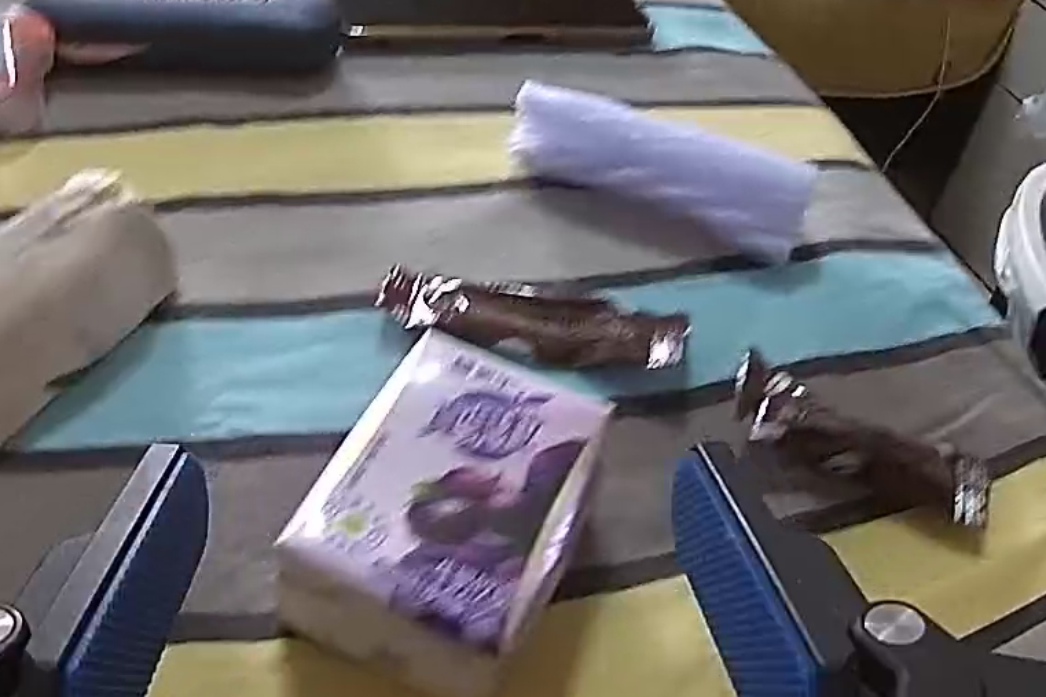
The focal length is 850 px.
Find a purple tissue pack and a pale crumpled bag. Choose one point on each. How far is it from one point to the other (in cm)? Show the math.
Purple tissue pack: pixel (447, 514), depth ≈ 16.4 cm
Pale crumpled bag: pixel (656, 172), depth ≈ 28.5 cm
Gap in the image plane ≈ 10.6 cm
Depth gap = 28.5 − 16.4 = 12.1 cm
Distance = √(gap in the image plane² + depth gap²) = √(10.6² + 12.1²) = 16.1 cm
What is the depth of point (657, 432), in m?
0.226
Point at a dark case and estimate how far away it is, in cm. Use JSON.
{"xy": [194, 28], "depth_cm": 33.9}
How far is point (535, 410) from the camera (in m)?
0.186
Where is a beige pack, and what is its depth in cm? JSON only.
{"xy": [30, 307], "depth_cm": 20.2}
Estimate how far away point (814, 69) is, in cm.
94.0
